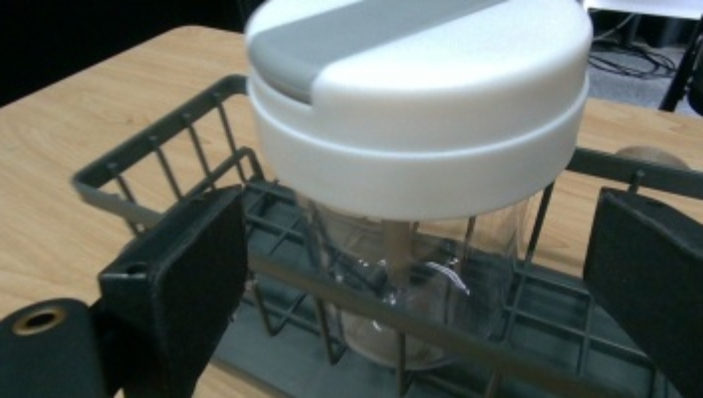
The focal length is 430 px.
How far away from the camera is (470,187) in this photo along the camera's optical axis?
0.084 metres

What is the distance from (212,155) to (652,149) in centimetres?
33.5

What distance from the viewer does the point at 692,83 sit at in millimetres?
716

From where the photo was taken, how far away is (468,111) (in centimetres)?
7.6

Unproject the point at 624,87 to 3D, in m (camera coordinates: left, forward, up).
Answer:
(-0.973, 1.487, 0.399)

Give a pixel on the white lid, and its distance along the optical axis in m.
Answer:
(420, 81), 0.075 m

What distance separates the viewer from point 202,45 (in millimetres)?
518

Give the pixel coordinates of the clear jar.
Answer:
(404, 291)

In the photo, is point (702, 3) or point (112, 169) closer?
point (112, 169)

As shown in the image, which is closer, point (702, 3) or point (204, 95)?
point (204, 95)

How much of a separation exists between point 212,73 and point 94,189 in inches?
13.28

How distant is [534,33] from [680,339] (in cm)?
6.2

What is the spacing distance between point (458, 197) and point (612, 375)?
128mm

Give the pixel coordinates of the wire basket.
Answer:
(164,149)

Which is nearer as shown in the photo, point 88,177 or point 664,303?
point 664,303

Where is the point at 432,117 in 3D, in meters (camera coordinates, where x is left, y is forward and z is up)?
(-0.014, 0.076, 0.015)

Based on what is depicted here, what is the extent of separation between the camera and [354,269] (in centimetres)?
11.4

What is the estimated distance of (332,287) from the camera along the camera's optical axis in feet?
0.391

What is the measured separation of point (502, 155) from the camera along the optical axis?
8.1cm

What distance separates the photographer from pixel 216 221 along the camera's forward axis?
0.082 meters
